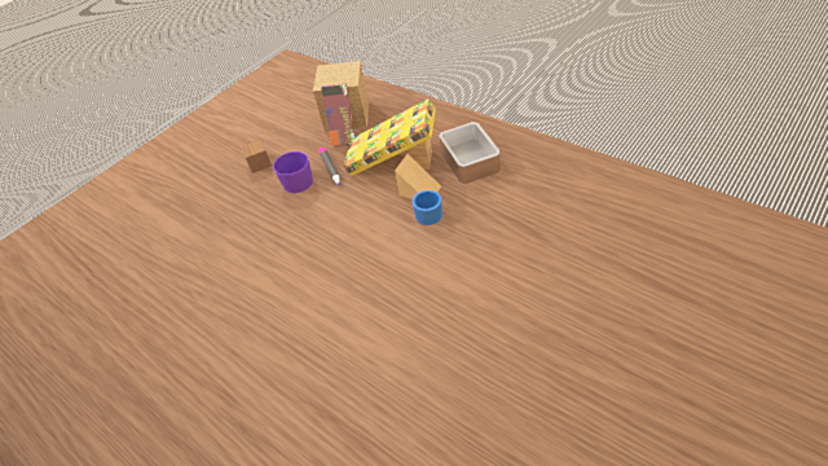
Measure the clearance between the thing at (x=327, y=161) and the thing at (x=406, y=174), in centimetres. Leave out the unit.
12.7
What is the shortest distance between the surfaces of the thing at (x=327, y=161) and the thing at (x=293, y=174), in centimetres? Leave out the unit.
3.3
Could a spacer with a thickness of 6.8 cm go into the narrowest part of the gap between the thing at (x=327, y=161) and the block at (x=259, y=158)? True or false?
true
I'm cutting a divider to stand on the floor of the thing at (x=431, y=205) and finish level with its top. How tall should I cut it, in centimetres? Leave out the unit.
3.2
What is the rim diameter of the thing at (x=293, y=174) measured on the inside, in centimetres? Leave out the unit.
6.9
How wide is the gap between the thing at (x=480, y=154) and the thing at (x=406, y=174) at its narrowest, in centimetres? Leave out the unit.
3.7
